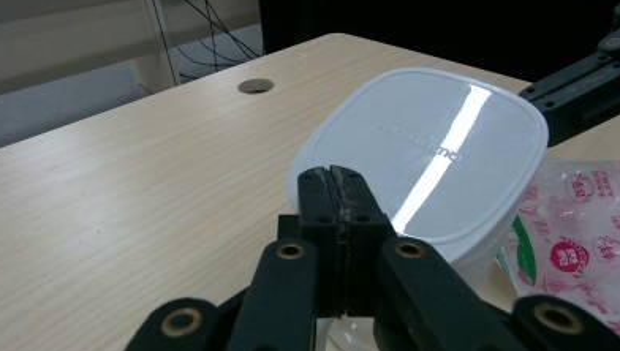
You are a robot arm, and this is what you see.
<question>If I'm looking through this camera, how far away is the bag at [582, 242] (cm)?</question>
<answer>roughly 21.7 cm</answer>
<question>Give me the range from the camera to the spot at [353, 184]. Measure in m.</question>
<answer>roughly 0.103 m</answer>
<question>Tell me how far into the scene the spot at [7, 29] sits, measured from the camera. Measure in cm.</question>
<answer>roughly 118.3 cm</answer>
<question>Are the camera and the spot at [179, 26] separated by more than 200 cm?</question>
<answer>no</answer>
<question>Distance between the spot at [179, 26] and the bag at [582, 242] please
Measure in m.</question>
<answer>roughly 1.639 m</answer>
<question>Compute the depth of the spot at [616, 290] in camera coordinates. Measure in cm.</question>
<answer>roughly 20.8 cm</answer>
